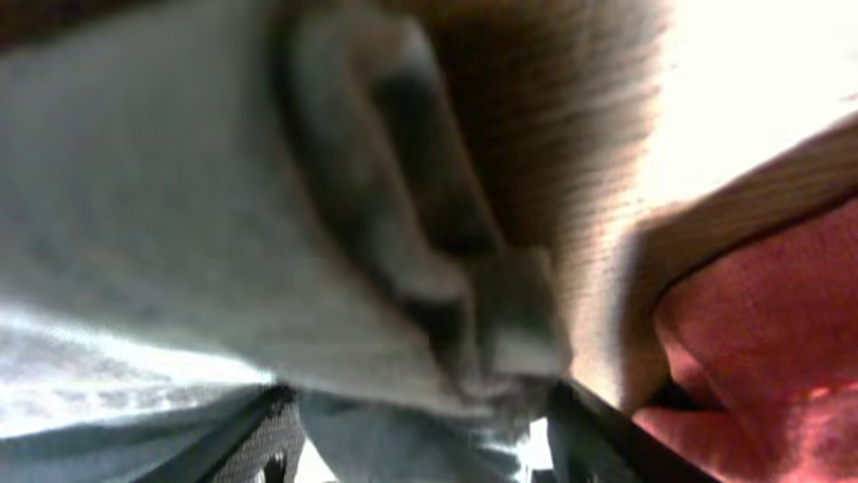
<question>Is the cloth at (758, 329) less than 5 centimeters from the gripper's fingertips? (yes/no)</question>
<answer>No</answer>
